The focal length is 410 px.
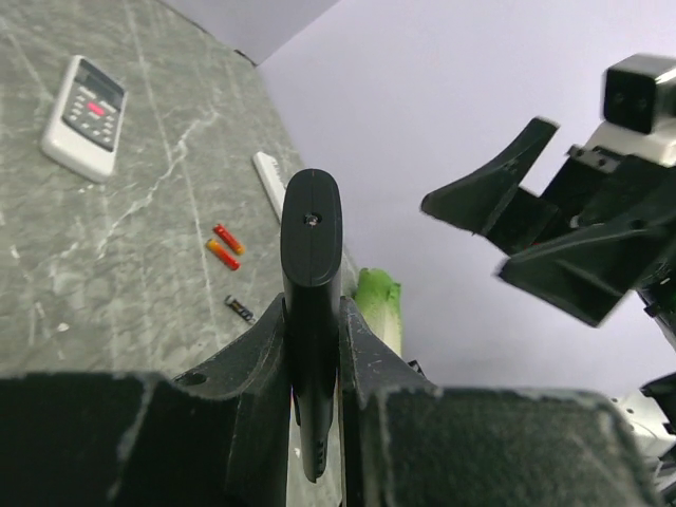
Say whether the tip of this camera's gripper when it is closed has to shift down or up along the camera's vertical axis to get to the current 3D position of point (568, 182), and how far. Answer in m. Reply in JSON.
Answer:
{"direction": "up", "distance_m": 0.073}

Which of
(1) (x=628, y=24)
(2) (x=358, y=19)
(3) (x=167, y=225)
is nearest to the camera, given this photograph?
(3) (x=167, y=225)

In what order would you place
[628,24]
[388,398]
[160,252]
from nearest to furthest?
1. [388,398]
2. [160,252]
3. [628,24]

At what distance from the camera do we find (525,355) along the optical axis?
761 mm

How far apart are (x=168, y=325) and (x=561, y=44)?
0.760 meters

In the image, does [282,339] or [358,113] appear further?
[358,113]

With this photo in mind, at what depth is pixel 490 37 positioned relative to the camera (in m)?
0.736

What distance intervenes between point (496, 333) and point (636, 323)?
225mm

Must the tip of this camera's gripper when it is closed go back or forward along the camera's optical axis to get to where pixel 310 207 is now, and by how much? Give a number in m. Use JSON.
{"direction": "back", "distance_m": 0.051}

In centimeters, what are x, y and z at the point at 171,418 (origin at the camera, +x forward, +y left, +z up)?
(4.1, 1.7, -1.6)

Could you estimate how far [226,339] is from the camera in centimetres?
39.5

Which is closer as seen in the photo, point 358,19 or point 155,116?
point 155,116

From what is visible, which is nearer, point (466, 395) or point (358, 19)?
point (466, 395)

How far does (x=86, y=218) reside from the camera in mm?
322

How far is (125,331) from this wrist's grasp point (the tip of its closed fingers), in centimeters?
22.0

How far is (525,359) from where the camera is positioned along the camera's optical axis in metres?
0.762

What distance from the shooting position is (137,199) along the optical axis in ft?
1.250

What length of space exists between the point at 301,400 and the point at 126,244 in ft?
0.917

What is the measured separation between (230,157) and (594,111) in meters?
0.603

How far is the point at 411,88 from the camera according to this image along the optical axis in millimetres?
790

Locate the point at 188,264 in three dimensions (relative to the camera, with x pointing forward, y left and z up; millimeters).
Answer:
(399, 143, -8)

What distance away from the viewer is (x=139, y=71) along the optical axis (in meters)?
0.484

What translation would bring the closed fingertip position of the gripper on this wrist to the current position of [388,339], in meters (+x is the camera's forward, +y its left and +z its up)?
(0.411, -0.076, -0.095)

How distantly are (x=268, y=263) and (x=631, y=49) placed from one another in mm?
679

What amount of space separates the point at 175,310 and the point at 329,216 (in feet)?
0.984

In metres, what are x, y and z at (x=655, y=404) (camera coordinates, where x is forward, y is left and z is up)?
(0.490, -0.382, -0.177)

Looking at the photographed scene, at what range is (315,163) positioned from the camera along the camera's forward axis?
86.8 cm
